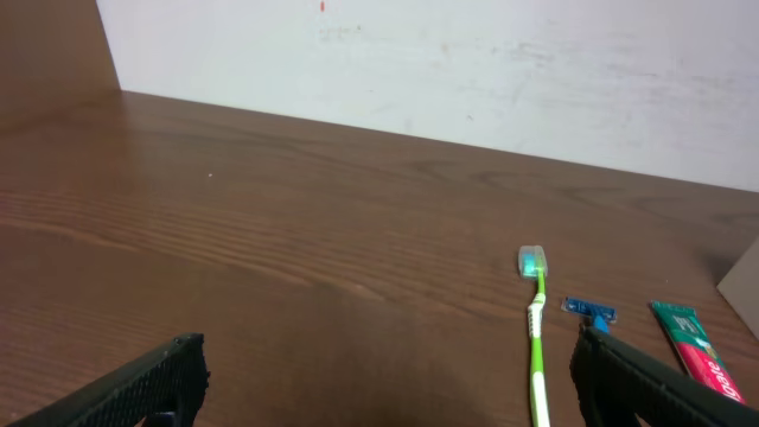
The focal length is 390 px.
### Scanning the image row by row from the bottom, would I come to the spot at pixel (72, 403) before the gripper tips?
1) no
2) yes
2

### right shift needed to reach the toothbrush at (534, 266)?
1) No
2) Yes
2

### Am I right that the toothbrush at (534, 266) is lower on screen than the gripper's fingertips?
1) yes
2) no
2

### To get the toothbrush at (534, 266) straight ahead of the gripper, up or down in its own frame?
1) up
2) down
2

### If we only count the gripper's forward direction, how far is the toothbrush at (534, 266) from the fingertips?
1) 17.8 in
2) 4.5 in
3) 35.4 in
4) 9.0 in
4

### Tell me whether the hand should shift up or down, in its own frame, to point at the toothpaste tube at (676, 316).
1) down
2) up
1

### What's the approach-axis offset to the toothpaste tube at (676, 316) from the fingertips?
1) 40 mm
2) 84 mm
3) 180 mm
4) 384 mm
3

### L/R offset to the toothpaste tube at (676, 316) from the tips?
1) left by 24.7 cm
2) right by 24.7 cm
2

